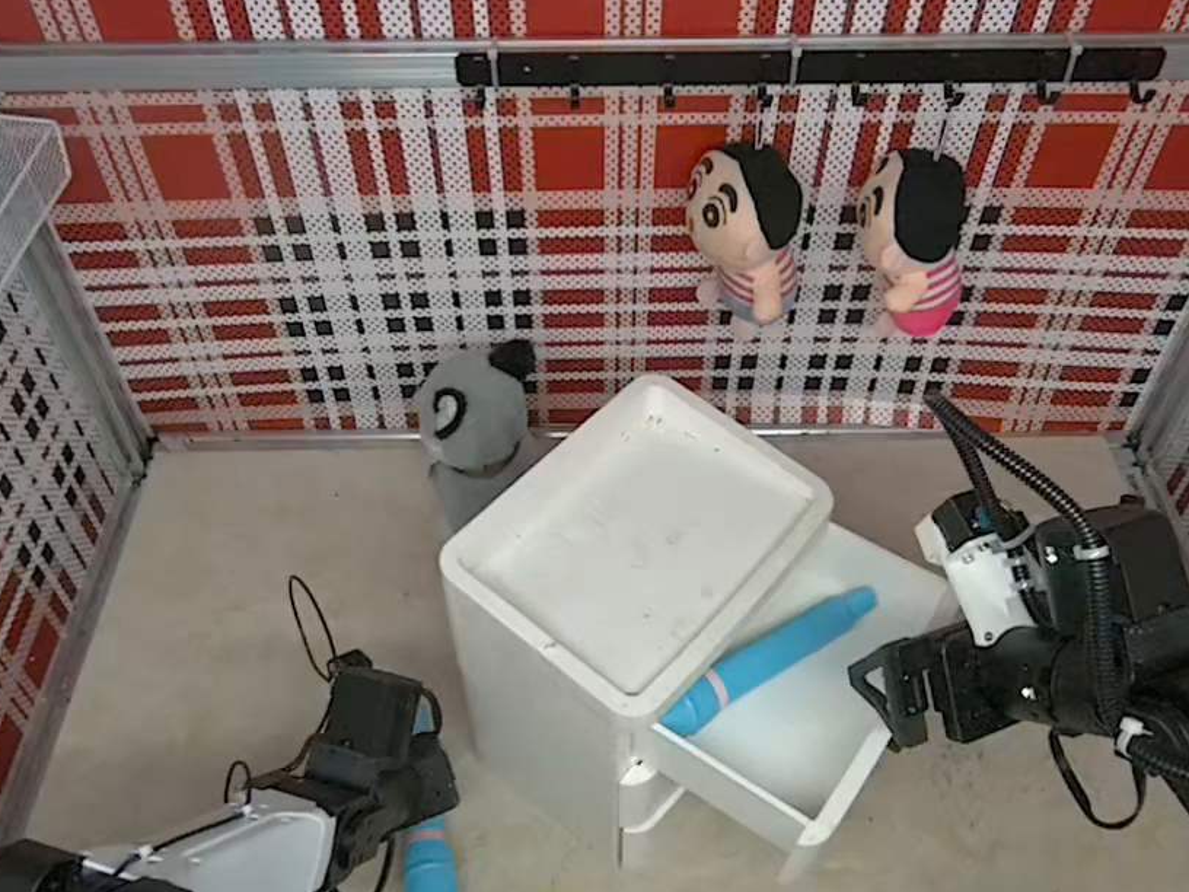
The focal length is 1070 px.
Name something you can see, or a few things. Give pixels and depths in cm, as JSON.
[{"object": "plush doll pink shorts", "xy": [914, 203], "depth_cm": 95.4}, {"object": "plush doll blue shorts", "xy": [742, 197], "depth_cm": 93.1}]
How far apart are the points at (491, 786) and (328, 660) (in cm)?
19.3
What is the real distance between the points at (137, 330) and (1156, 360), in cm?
112.3
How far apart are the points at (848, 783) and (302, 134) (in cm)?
74.4
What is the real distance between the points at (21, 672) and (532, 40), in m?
0.767
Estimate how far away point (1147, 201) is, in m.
1.055
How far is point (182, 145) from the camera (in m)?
0.991
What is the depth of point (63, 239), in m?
1.063
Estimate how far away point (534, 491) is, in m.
0.828
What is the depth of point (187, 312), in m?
1.143
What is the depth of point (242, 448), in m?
1.274
